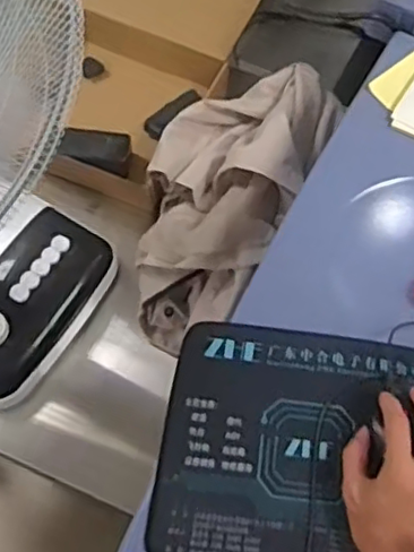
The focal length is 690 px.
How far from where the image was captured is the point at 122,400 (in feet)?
3.159

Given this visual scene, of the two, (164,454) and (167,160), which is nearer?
(164,454)

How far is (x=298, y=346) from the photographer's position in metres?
0.666

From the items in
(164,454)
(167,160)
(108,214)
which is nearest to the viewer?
(164,454)

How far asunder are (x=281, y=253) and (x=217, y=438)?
201 mm

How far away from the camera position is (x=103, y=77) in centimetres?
114.0

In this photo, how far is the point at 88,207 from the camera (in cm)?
104.8

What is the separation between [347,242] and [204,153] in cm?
30.4

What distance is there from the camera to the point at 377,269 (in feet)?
2.333

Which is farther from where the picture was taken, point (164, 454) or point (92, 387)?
point (92, 387)

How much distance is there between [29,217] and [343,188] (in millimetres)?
457

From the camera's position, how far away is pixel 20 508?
147.7 centimetres

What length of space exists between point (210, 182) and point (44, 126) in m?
0.234

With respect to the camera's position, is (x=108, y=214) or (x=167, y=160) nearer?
(x=167, y=160)

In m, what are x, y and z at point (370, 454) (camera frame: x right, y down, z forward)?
(0.138, 0.148, 0.592)

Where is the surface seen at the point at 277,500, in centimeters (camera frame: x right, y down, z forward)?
(6.1, 18.7, 60.9)

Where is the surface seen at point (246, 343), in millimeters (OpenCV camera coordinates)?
(38, 62, 669)

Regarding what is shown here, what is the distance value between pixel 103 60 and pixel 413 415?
81.2cm

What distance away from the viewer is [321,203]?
735 millimetres

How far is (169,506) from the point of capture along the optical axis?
0.616 m

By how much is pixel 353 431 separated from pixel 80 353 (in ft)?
1.498

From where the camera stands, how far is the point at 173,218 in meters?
0.936

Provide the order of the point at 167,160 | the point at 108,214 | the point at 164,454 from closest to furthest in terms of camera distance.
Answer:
the point at 164,454 < the point at 167,160 < the point at 108,214
